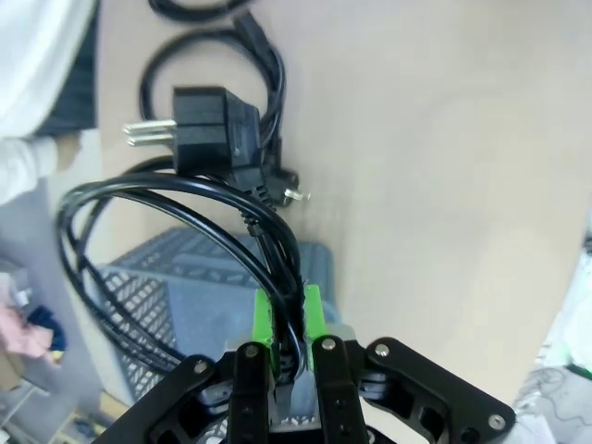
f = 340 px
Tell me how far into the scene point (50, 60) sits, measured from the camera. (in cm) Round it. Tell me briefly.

Approximately 27 cm.

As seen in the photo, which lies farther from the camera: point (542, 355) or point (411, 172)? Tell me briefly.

The farther one is point (542, 355).

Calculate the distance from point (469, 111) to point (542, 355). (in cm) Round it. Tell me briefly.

About 55 cm.

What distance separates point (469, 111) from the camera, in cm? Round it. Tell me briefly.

Approximately 28 cm.

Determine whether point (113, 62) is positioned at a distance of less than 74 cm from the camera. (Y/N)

Y.

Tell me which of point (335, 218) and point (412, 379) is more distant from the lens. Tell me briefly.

Point (335, 218) is more distant.

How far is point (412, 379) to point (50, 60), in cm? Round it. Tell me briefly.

The distance is about 43 cm.

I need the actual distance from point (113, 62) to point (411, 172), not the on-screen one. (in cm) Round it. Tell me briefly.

~35 cm

